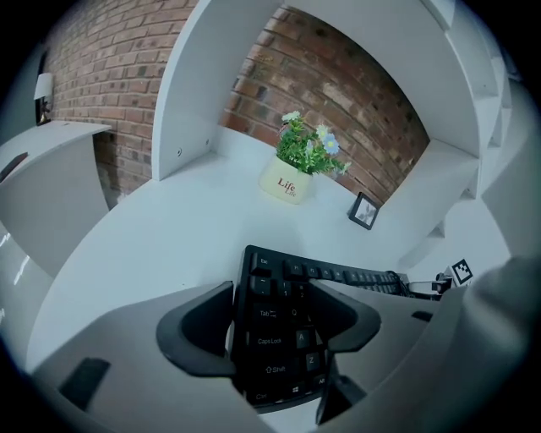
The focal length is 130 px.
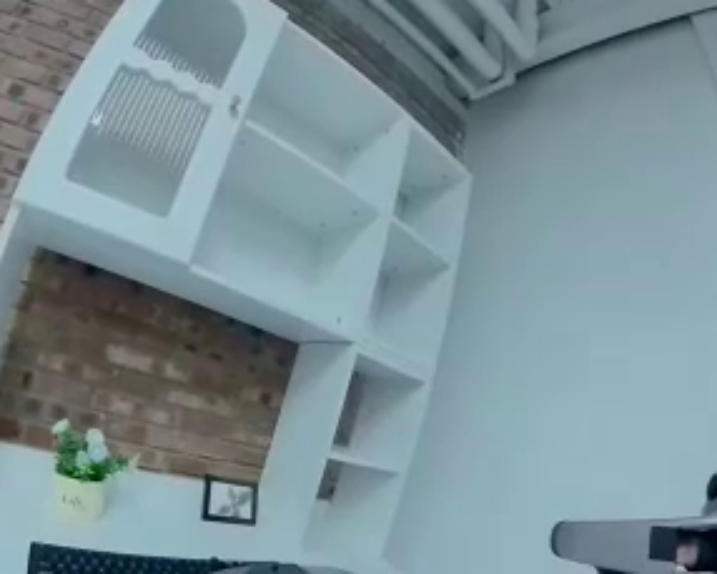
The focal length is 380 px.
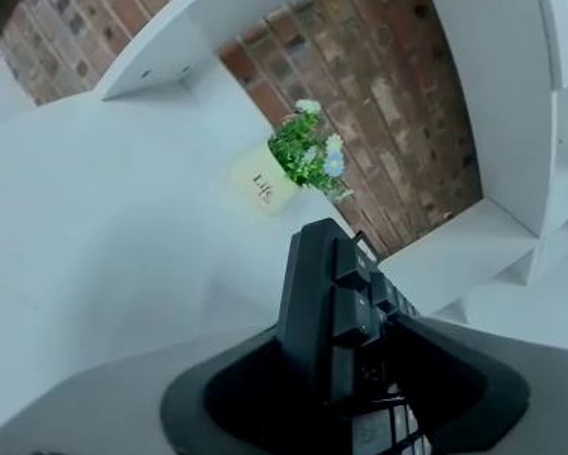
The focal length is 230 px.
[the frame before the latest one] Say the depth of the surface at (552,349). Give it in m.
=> 1.146 m.
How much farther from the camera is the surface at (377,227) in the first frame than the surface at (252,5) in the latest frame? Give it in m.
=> 0.231 m.
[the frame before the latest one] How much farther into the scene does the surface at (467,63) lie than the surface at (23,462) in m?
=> 1.037 m.
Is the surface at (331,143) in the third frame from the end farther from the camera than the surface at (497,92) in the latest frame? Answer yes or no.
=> No.
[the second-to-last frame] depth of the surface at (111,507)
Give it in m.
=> 0.589 m.
